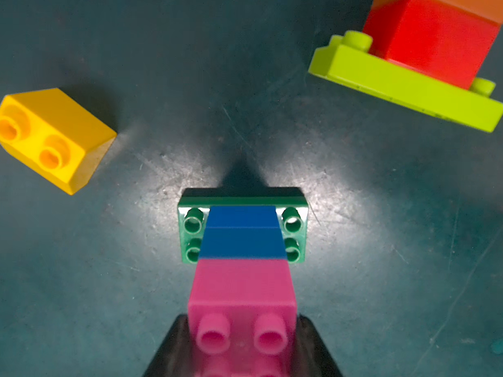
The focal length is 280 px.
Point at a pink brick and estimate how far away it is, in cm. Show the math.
Pixel: (241, 303)
Edge pixels: (189, 326), (294, 327)
Size in the image = sqrt((294 - 189)^2 + (327 - 326)^2) = 105 px
Actual size: about 3.1 cm
Depth = focal length * actual size / size in the image = 280 * 3.1 / 105 = 8.3 cm
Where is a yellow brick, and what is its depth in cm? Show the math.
Pixel: (45, 129)
Edge pixels: (28, 166), (73, 100)
Size in the image = sqrt((73 - 28)^2 + (166 - 100)^2) = 80 px
Actual size: about 2.9 cm
Depth = focal length * actual size / size in the image = 280 * 2.9 / 80 = 10.2 cm
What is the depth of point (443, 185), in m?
0.122
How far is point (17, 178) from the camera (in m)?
0.128
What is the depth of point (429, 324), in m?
0.150
